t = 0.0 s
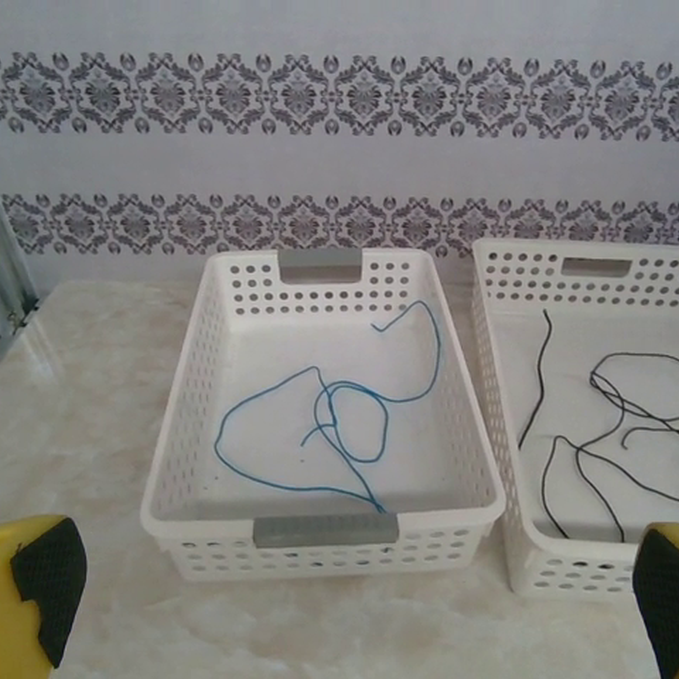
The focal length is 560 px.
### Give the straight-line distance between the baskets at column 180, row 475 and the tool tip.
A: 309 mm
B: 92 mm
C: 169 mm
A

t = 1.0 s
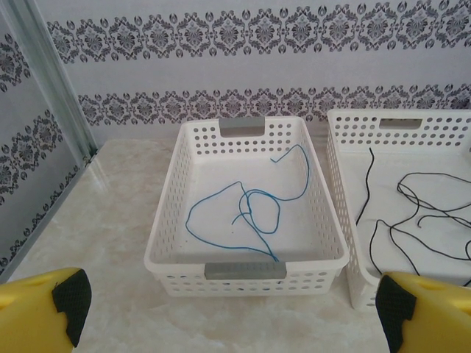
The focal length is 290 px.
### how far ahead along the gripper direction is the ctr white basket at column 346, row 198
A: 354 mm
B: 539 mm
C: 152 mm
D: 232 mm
D

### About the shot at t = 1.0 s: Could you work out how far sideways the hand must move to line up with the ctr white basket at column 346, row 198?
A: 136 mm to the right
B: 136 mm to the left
A

